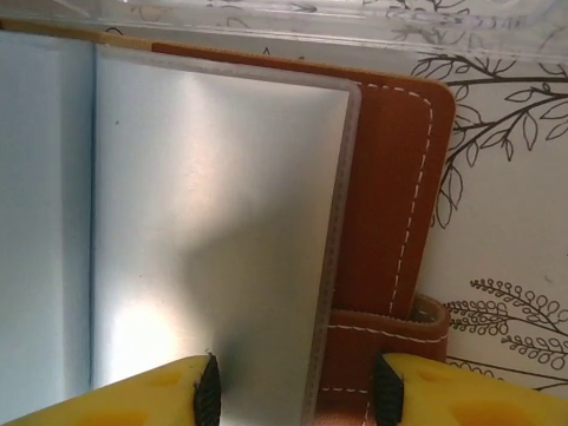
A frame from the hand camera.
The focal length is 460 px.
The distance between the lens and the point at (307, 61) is 8.5 cm.
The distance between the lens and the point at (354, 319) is 8.8 cm.
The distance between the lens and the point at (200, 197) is 8.7 cm.
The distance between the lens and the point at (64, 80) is 8.9 cm.
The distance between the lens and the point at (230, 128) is 8.1 cm.
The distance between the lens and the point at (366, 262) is 8.6 cm.
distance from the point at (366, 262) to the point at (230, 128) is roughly 3.5 cm
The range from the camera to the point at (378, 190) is 8.2 cm.
